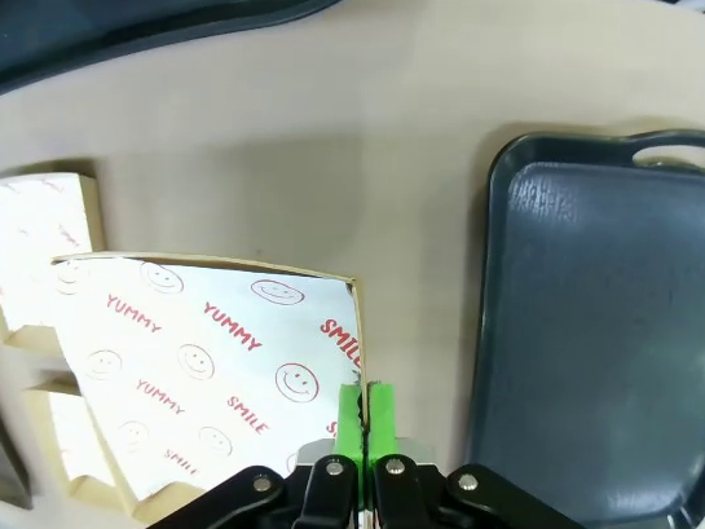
[request] Is it more than 15 centimeters from the camera to pixel column 556, row 388? Answer yes or no.
[reply] Yes.
[request] Is it more than 70 centimeters from the camera to pixel column 662, row 334? Answer yes or no.
[reply] No.
[request] Is it more than 8 centimeters from the camera to pixel column 243, row 418? Answer yes or no.
[reply] Yes.
[request] Is it more than 69 centimeters from the camera to pixel column 415, row 236? Answer yes or no.
[reply] No.
[request] Is it more than 12 centimeters from the camera to pixel column 572, row 320? Answer yes or no.
[reply] Yes.
[request] Is it more than 20 centimeters from the camera to pixel column 521, row 107? Answer yes or no.
[reply] Yes.
[request] What's the camera's distance to pixel column 550, row 39?
[reply] Roughly 25.0 centimeters from the viewpoint.
[request] How far is pixel column 415, row 236 from pixel column 243, row 418?
[reply] Around 17.9 centimeters, point to point.
